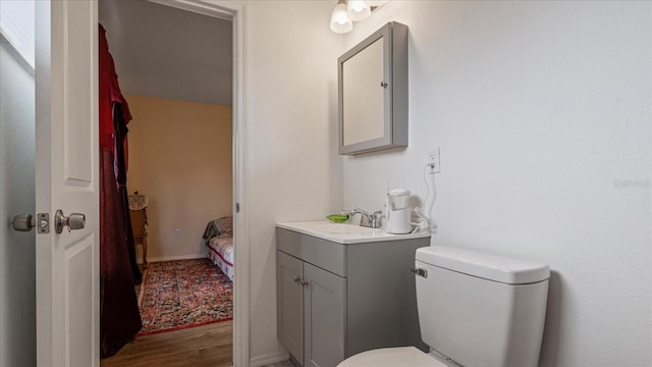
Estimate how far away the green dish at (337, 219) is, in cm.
198.4
